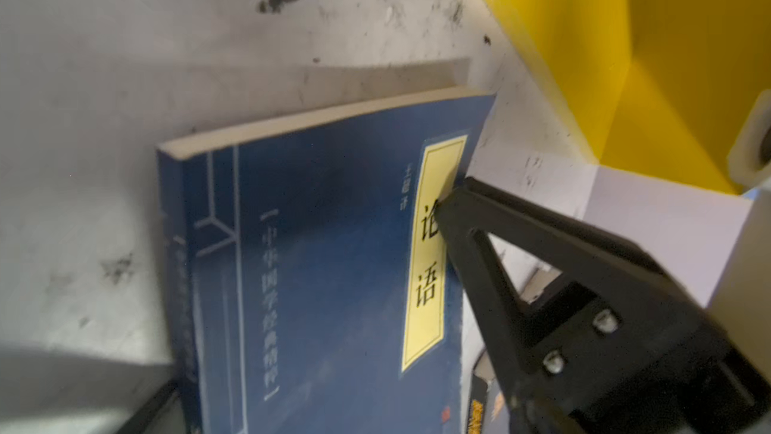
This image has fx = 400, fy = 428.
**Question:** how far forward along the gripper's pointing direction is the yellow label at (444,153) relative to the finger tips
[centimeters]
**Answer:** The fingertips would draw level with the yellow label at (444,153) after a forward move of 7.4 cm.

**Question:** To point the jaws dead-on at the navy book at (313,284), how much should they move horizontally and vertically in the tool frame? [centimeters]
**Answer:** Pointing the fingers straight at the navy book at (313,284) calls for a shift of 1.0 cm left and 1.4 cm up.

**Question:** In the gripper's frame, what's the up/down move from the current aim to the yellow label at (444,153)? [centimeters]
**Answer:** In the wrist camera image, the vertical offset of the yellow label at (444,153) from the gripper's pointing line is 2.8 cm up.

**Question:** Exercise: find the lateral displacement from the fingertips to the yellow label at (444,153). [centimeters]
**Answer:** The off-center distance of the yellow label at (444,153) from the gripper centerline is 3.6 cm right.

**Question:** The navy book at (313,284): still ahead of the fingertips after they advance 6 cm in the direction they face? Answer yes or no.
**Answer:** no

